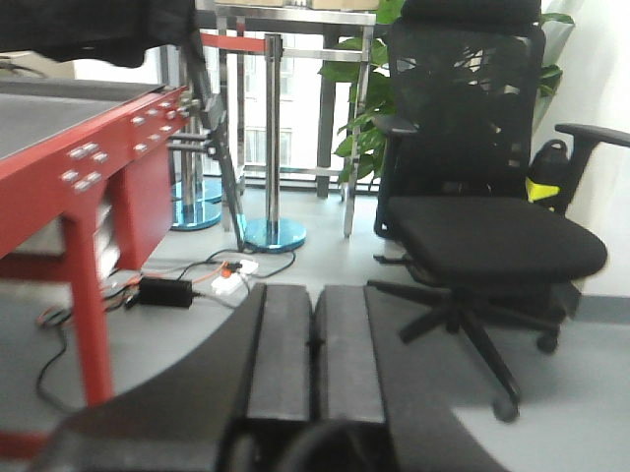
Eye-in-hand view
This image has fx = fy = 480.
Which is nearer to us in this shot, the red-framed table at (x=94, y=167) or the spot at pixel (x=597, y=76)?
red-framed table at (x=94, y=167)
Pick the nearer of the spot at pixel (x=129, y=283) and the spot at pixel (x=138, y=356).
spot at pixel (x=138, y=356)
How far is the spot at pixel (x=572, y=394) from where the picture was taken (metres)?
1.35
What distance is the spot at pixel (x=435, y=274) from the camera at (metres)?
1.12
Which is at less depth: the spot at pixel (x=602, y=81) or the spot at pixel (x=309, y=244)?
spot at pixel (x=602, y=81)
